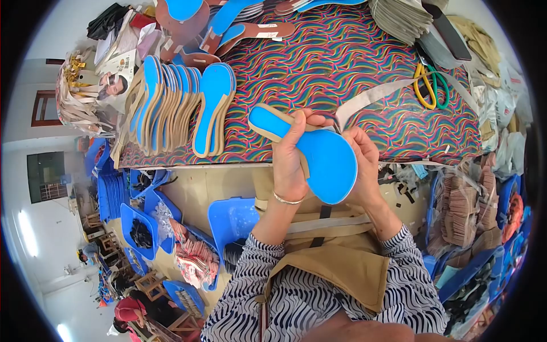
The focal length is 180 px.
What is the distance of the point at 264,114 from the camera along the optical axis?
290 mm

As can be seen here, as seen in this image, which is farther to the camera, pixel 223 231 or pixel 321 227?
pixel 223 231

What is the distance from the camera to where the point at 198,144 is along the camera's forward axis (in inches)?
15.17

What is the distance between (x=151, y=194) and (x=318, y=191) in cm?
159.4

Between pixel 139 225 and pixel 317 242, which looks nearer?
pixel 317 242

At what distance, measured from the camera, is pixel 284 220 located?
31.3cm

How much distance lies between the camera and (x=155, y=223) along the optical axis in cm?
128.0

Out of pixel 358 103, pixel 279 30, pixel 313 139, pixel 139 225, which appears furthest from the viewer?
pixel 139 225

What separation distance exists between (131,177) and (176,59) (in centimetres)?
132.4

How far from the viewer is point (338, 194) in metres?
0.20

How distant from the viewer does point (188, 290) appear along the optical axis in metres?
1.45

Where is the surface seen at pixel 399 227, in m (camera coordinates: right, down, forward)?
(0.259, 0.119, 0.272)

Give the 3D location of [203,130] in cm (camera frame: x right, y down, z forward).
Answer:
(-15.8, -8.8, 37.8)

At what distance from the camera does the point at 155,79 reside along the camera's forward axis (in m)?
0.27

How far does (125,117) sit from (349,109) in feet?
2.54

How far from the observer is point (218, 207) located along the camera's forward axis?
1137mm

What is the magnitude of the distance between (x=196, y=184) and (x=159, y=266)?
1.55 m

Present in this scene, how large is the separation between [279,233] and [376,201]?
19.5 cm

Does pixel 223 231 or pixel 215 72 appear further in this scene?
pixel 223 231

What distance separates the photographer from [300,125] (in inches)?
9.83

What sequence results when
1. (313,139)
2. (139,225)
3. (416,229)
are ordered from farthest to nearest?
1. (139,225)
2. (416,229)
3. (313,139)

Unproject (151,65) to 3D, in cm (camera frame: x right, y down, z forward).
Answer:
(-25.0, -21.5, 25.3)

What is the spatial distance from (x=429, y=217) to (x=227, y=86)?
109.2cm
